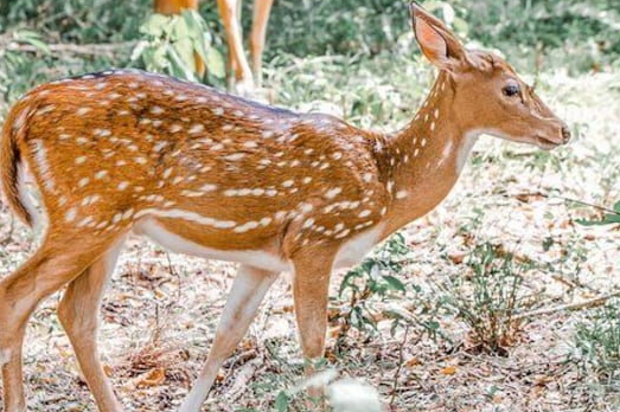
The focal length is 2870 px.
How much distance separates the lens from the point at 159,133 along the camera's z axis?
382 inches

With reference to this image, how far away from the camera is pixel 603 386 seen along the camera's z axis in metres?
10.5

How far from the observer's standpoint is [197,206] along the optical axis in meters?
9.68

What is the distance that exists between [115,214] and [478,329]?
2.51 meters

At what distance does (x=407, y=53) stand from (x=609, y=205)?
169 inches

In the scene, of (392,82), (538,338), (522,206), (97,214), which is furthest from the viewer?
(392,82)

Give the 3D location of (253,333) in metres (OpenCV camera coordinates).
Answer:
(-0.24, 0.54, 12.25)

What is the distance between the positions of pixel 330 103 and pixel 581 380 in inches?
179

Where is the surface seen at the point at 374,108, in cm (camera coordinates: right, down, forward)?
(36, -55, 1612)

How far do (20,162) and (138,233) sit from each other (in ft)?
1.55

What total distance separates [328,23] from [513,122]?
9946 mm

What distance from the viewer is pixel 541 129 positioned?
10231mm

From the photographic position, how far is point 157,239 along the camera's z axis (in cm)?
997

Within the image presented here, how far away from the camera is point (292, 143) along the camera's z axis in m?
9.94

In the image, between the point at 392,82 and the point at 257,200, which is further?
the point at 392,82

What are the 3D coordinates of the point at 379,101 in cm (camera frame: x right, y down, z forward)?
(39, -59, 1601)

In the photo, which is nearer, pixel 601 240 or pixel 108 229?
pixel 108 229

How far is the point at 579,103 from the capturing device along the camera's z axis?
642 inches

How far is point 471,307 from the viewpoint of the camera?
39.0 feet

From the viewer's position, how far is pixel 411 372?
11.4 metres

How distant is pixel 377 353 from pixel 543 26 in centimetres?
862

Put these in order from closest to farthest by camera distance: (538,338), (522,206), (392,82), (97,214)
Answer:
(97,214), (538,338), (522,206), (392,82)
